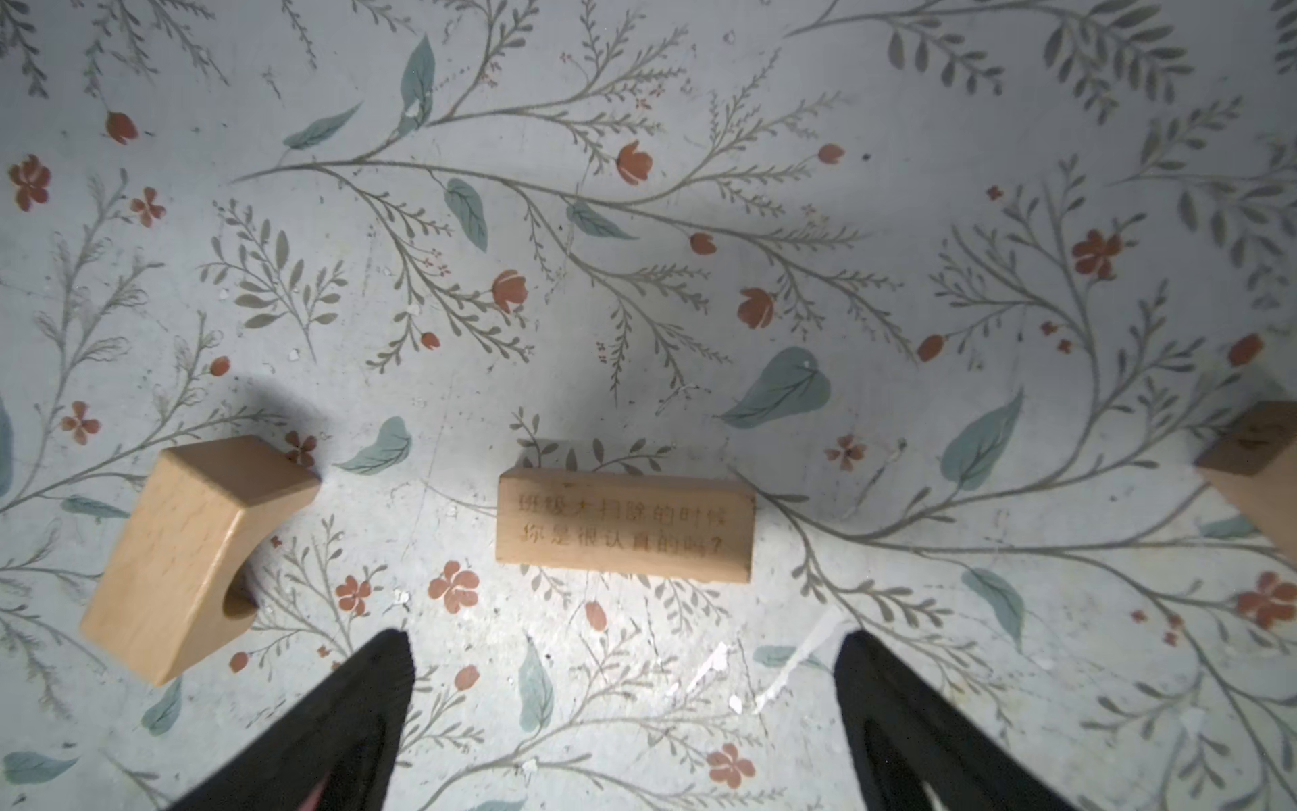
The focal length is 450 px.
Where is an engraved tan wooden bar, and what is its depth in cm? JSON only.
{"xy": [632, 525], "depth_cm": 13.1}
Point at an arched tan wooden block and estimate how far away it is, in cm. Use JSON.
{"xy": [169, 609], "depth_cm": 12.9}
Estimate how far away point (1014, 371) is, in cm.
13.3
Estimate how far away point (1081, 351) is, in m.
0.132
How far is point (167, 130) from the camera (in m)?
0.152
